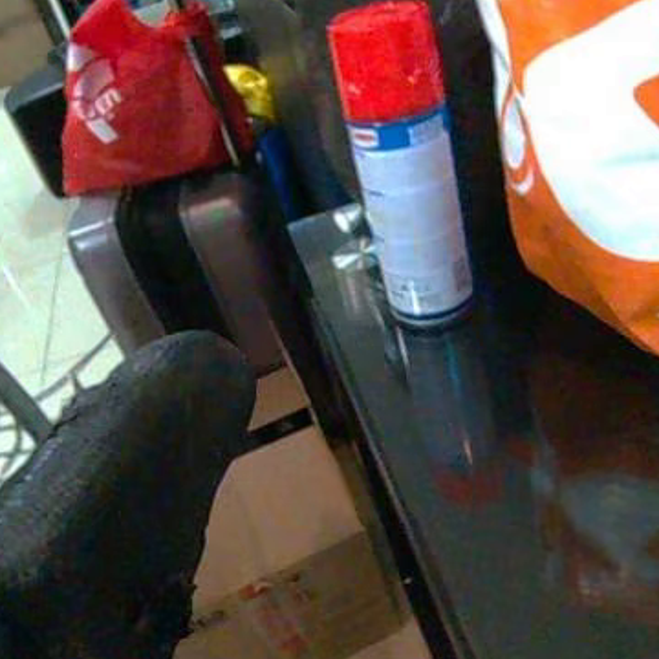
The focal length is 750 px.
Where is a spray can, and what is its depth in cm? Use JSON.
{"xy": [401, 156], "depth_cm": 43.3}
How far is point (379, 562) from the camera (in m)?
0.919
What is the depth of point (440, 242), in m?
0.473
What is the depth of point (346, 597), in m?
0.928
